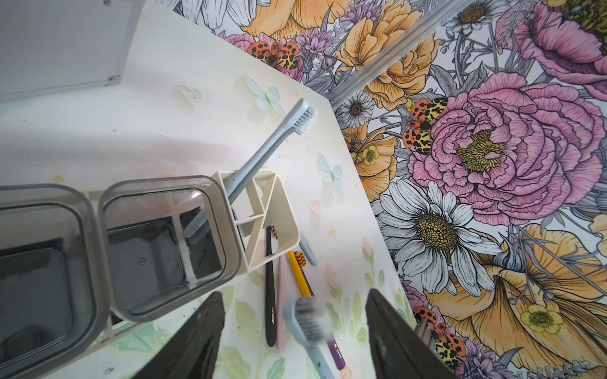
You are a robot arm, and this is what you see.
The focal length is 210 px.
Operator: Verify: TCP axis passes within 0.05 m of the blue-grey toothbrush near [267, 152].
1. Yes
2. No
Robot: 1
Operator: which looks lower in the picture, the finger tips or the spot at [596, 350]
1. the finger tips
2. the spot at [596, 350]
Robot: 2
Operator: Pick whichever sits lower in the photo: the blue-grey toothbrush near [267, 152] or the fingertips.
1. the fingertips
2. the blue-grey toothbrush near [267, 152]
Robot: 1
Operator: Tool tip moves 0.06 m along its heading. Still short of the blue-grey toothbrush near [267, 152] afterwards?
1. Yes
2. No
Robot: 1
